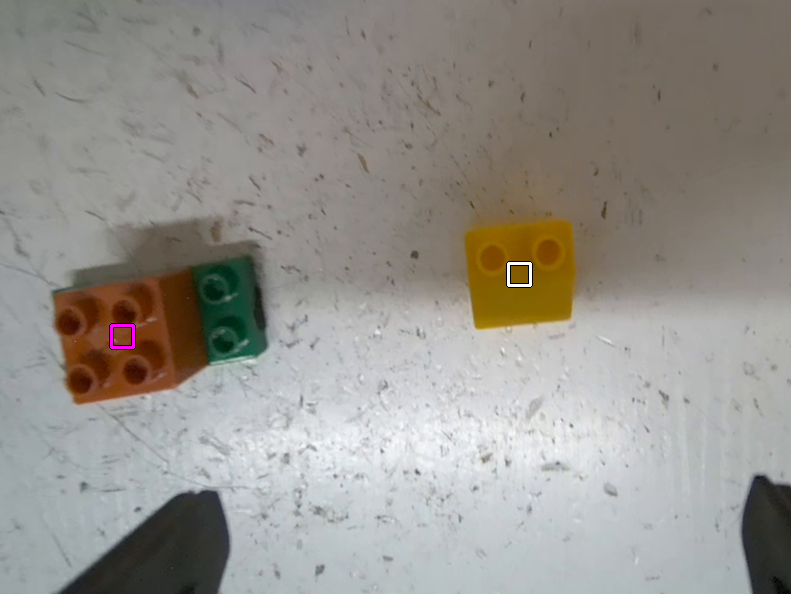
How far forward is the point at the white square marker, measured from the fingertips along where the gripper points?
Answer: 71mm
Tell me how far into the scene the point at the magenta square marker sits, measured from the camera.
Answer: 157mm
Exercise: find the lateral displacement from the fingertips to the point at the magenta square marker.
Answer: Left 104mm
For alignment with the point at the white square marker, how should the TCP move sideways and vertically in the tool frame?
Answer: Right 12mm and up 4mm
